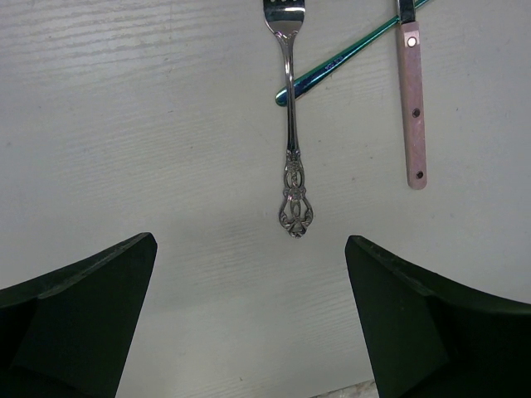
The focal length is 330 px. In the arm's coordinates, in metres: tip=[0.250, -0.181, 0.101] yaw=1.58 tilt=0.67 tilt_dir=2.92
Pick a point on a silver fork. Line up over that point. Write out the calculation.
Silver fork: at (284, 14)
Spot straight below the gripper: (233, 200)
Error right in the picture ≈ 0.033 m
Error up in the picture ≈ 0.119 m
Picture right, in the arm's axes = (cos(yaw), sin(yaw)) = (cos(1.58), sin(1.58)) = (-0.009, 1.000)
Picture up, in the arm's axes = (-sin(yaw), cos(yaw)) = (-1.000, -0.009)
Move = error right × picture right + error up × picture up = 0.033 × (-0.009, 1.000) + 0.119 × (-1.000, -0.009) = (-0.119, 0.032) m
Goal = tip + move = (0.250, -0.181) + (-0.119, 0.032) = (0.131, -0.149) m
Distance to move = √((-0.119)² + 0.032²) = 0.123 m
Lined up before the move (within 0.02 m)? 0.123 ≥ 0.02, so no
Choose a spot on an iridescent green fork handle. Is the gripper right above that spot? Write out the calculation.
Iridescent green fork handle: at (310, 79)
Spot straight below the gripper: (233, 200)
Error right in the picture ≈ 0.051 m
Error up in the picture ≈ 0.082 m
Picture right, in the arm's axes = (cos(yaw), sin(yaw)) = (cos(1.58), sin(1.58)) = (-0.009, 1.000)
Picture up, in the arm's axes = (-sin(yaw), cos(yaw)) = (-1.000, -0.009)
Move = error right × picture right + error up × picture up = 0.051 × (-0.009, 1.000) + 0.082 × (-1.000, -0.009) = (-0.082, 0.050) m
Goal = tip + move = (0.250, -0.181) + (-0.082, 0.050) = (0.168, -0.131) m
Distance to move = √((-0.082)² + 0.050²) = 0.096 m
Lined up (within 0.02 m)? 0.096 ≥ 0.02, so no
